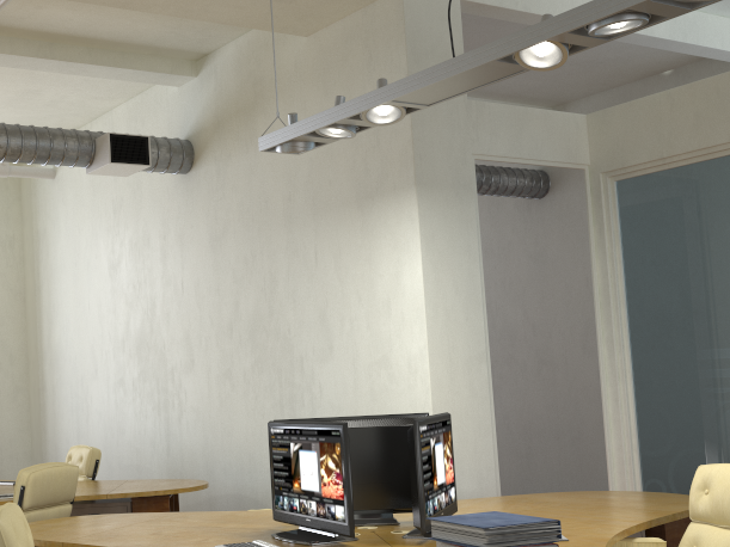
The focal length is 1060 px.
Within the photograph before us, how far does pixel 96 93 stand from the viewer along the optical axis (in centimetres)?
1019

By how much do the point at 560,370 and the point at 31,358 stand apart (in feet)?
20.2

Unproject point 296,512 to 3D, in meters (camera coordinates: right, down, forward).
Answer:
(-0.33, 1.16, 5.14)

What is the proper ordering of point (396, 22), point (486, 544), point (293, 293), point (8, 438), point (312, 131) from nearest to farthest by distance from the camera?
point (486, 544)
point (312, 131)
point (396, 22)
point (293, 293)
point (8, 438)

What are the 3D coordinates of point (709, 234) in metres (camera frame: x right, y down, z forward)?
(2.31, -0.26, 7.87)

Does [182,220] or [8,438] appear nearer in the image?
[182,220]

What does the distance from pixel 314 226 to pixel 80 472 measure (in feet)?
10.8

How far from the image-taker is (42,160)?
28.3 feet

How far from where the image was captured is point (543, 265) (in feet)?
41.4

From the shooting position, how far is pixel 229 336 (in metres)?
9.04

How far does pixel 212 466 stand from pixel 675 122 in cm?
459

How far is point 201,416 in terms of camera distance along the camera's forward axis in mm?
9372

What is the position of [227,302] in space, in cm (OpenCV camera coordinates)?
(-118, 25, 907)

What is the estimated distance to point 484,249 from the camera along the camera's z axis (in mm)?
13283

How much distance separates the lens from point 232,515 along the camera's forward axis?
605cm

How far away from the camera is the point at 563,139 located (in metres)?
8.36

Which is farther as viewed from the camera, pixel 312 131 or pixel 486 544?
pixel 312 131

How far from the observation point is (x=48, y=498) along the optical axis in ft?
22.8

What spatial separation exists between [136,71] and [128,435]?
3668 mm

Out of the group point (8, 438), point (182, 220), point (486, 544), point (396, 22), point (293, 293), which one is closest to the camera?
point (486, 544)

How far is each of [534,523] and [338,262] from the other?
440 centimetres

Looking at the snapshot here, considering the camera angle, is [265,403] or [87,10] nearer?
[87,10]

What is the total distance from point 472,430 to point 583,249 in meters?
5.24
